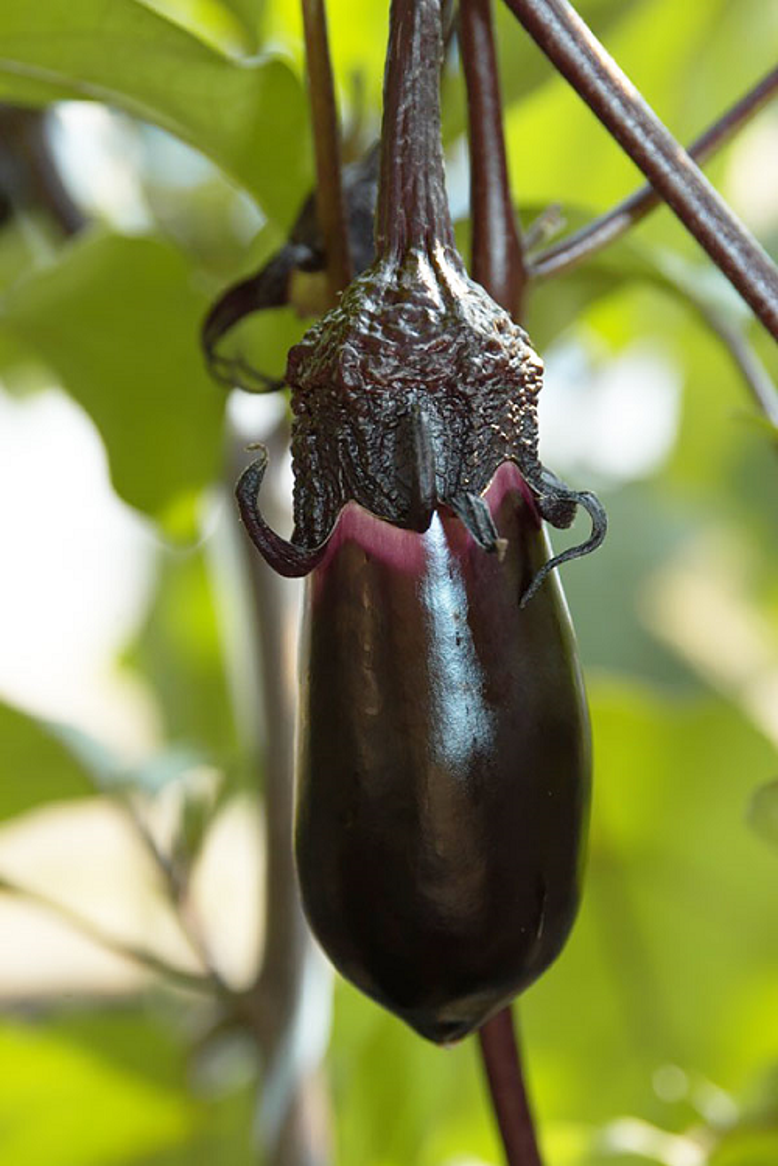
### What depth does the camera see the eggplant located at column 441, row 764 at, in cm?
It's about 40.1 cm away.

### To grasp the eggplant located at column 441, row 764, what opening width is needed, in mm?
I'd estimate 53 mm.

